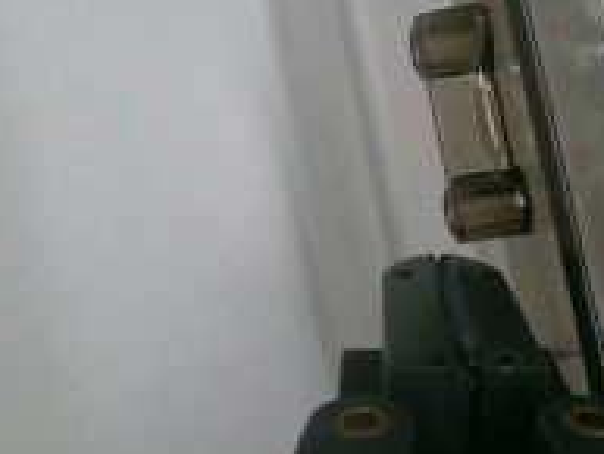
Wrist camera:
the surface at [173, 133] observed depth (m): 0.144
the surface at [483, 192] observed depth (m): 0.094
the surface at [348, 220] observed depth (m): 0.142
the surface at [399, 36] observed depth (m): 0.150
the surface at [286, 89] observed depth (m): 0.147
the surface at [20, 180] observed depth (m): 0.141
